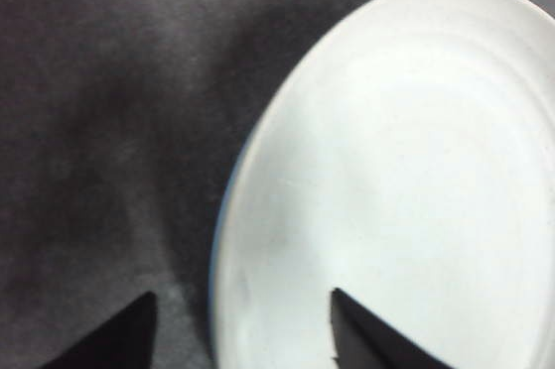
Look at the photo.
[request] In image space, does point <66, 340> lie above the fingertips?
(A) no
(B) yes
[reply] (A)
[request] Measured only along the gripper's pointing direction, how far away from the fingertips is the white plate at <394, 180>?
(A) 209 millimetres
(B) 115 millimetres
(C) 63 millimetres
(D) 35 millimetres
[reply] (C)
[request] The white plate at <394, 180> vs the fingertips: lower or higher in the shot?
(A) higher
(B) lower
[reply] (A)
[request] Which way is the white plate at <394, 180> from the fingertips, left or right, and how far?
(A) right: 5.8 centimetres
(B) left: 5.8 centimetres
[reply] (A)
